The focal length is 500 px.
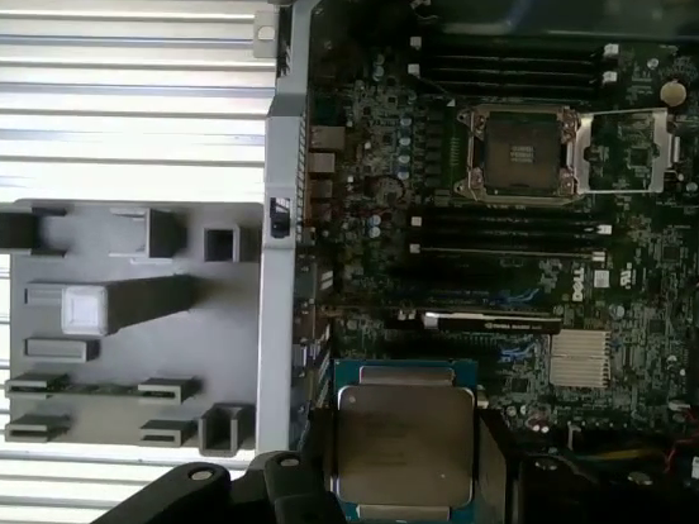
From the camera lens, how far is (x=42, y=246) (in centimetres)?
43.1

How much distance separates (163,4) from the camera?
1.407ft

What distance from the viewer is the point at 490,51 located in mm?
388

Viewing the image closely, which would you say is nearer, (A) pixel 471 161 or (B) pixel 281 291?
(B) pixel 281 291

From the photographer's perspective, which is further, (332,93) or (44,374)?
(44,374)

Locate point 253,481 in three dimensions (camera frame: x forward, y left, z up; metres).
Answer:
(0.113, 0.022, -0.050)

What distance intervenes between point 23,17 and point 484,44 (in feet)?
1.272

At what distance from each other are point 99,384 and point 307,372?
0.778ft

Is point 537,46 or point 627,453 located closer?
point 627,453

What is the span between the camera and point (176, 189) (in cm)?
42.9

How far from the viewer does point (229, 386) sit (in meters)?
0.422

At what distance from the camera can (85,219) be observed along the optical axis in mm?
429

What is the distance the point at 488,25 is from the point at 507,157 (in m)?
0.101

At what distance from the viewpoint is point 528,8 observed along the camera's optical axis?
350 mm

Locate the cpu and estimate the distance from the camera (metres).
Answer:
(403, 438), 0.155 metres

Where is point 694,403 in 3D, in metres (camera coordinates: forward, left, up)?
(0.383, -0.275, -0.113)

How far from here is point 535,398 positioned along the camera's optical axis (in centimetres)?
39.0

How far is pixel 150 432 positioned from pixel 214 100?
27.8cm
